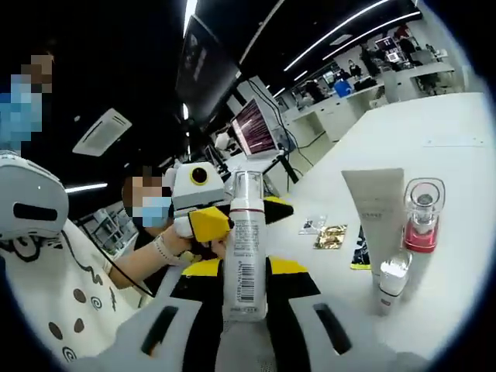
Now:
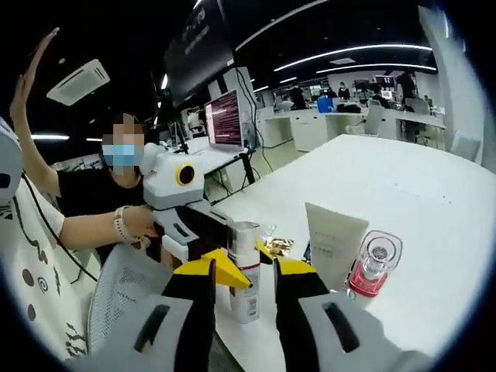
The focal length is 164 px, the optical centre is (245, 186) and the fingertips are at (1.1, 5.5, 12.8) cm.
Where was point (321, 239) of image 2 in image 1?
[365, 204]
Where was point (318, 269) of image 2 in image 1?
[372, 239]
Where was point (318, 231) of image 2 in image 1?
[361, 196]
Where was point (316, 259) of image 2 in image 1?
[367, 228]
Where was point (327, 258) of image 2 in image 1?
[376, 222]
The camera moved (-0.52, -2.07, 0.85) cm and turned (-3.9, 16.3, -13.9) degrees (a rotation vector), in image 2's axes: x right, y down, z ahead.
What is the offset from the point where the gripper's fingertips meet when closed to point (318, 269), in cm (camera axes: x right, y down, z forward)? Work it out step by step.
Match in image 1: (372, 239)
Lens distortion: too large to triangulate
Depth ≈ 14.9 cm
Right of the camera ≈ 8.0 cm
Down from the camera ≈ 9.0 cm
Offset = (right, down, depth) - fingertips = (8.0, 9.0, 14.9) - (1.1, 5.5, 12.8) = (6.9, 3.5, 2.1) cm
Would the fingertips close on that exact spot? no
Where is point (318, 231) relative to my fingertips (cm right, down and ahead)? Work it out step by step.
Match in image 1: (361, 196)
Lens distortion: significant, but it mostly cancels in the depth
Corrected for the turn = (361, 196) rotated by (3.9, -16.3, 13.9) degrees = (298, 203)
Shift in y = 203 - 231 = -28 px
Pixels from centre = 203 - 186 = 17 px
Depth = (focal length × move down - pixels from centre × move ahead) / shift = (164 × (-2.07) - 17 × 0.85) / (-28) = (-339.48 - 14.45) / (-28) = -353.93 / (-28) = 12.6 cm
Right of the camera ≈ 6.2 cm
Down from the camera ≈ 3.8 cm
Offset = (right, down, depth) - fingertips = (6.2, 3.8, 12.6) - (1.1, 5.5, 12.8) = (5.1, -1.7, -0.2) cm
Would the fingertips close on that exact spot? no
